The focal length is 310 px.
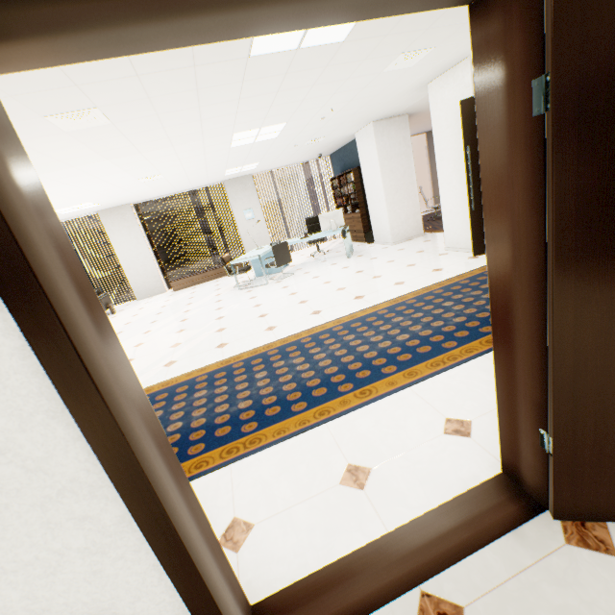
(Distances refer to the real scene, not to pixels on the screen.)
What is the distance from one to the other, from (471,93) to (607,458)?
539 centimetres

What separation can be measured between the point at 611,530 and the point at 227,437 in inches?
90.2

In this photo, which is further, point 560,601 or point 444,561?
point 444,561

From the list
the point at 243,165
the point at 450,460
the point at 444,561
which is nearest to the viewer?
the point at 444,561

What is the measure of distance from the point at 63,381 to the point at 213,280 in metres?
10.2

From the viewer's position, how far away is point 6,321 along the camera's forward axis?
2.24ft

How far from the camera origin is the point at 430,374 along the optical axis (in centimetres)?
261

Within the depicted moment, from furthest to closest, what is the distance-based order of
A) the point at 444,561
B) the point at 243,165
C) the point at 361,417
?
the point at 243,165 > the point at 361,417 > the point at 444,561

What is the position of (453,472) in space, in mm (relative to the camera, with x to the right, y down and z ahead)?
(823, 932, 1738)

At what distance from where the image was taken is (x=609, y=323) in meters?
1.05

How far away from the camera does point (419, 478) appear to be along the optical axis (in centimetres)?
176

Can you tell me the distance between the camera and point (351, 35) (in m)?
3.01

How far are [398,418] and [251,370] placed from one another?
71.9 inches

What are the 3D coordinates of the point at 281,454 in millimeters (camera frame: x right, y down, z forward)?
(-189, 1050, 2203)

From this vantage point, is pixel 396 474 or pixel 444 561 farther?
pixel 396 474

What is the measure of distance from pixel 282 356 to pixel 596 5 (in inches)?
132

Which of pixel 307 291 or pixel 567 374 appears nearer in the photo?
pixel 567 374

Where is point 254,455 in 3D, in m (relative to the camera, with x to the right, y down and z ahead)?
(-0.39, 1.09, 2.25)

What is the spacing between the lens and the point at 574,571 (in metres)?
1.22

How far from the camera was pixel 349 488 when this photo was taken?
5.93 feet

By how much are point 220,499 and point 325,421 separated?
2.90 ft

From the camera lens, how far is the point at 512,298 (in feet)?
4.06

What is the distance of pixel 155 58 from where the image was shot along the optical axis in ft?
8.27
